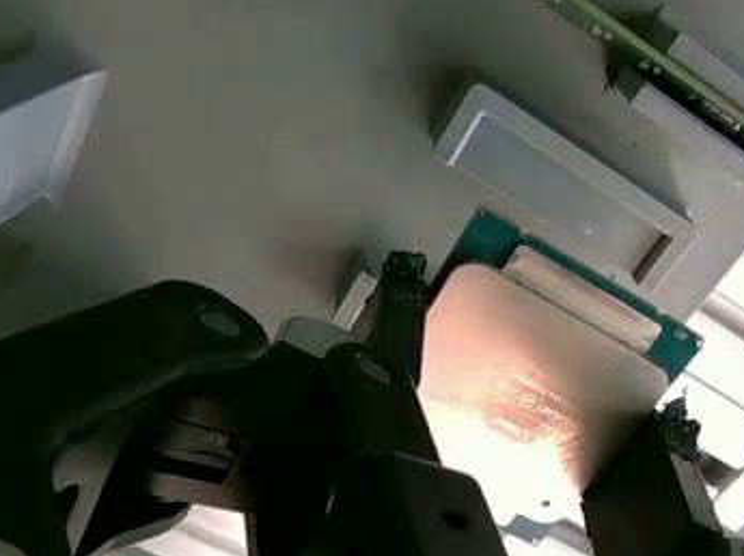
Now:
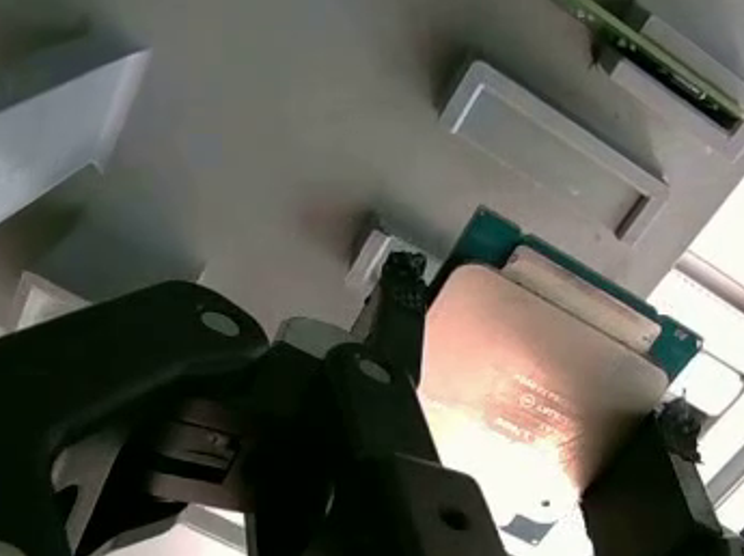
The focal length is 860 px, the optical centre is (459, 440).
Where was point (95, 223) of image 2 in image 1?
[47, 262]
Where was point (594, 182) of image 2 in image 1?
[609, 220]
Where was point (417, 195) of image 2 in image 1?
[409, 231]
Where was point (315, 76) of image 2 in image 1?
[294, 100]
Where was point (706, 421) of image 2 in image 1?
[729, 473]
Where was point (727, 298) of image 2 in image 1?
out of view
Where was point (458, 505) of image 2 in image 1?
on the gripper
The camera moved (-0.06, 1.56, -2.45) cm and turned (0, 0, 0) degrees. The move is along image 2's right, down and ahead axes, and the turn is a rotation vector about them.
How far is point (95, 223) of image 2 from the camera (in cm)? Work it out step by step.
In image 1: (47, 262)
Lens distortion: small
Corrected for the turn = (47, 262) rotated by (0, 0, 0) degrees = (47, 262)
Shift in x = 47 - 95 = -48 px
Pixels from centre = 47 - 459 = -412 px
Depth = (focal length * move right - pixels from centre * move ahead) / shift = (860 * (-0.06) - (-412) * (-2.45)) / (-48) = (-51.6 - 1009.4) / (-48) = -1061 / (-48) = 22.1 cm
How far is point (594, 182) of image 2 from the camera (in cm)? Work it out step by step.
In image 1: (609, 220)
Lens distortion: small
Corrected for the turn = (609, 220) rotated by (0, 0, 0) degrees = (609, 220)
Shift in y = 220 - 182 = 38 px
Pixels from centre = 220 - 440 = -220 px
Depth = (focal length * move down - pixels from centre * move ahead) / shift = (860 * 1.56 - (-220) * (-2.45)) / 38 = (1341.6 - 539) / 38 = 802.6 / 38 = 21.1 cm
